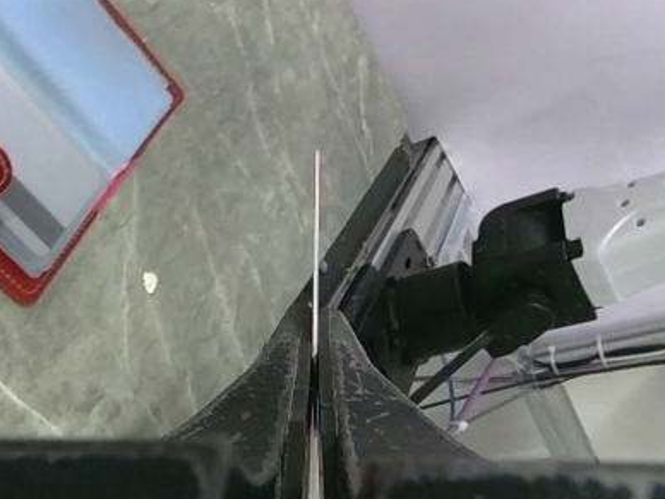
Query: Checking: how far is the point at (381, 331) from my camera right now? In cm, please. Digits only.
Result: 47.3
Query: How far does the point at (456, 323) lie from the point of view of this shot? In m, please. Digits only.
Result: 0.456
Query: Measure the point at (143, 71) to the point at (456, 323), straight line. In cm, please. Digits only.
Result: 25.6
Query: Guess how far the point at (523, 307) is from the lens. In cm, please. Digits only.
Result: 41.5
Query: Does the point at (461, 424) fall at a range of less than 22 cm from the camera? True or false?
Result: false
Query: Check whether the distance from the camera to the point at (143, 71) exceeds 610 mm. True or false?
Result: false
